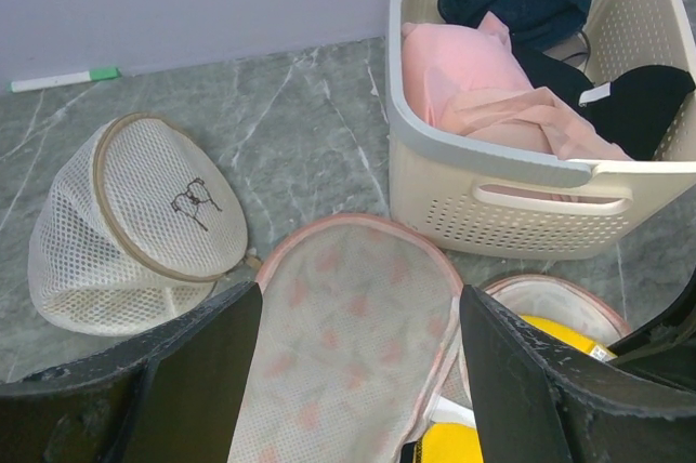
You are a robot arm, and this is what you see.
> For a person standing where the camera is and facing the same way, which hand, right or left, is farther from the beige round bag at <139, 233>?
right
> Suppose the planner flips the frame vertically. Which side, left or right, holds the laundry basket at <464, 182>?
right
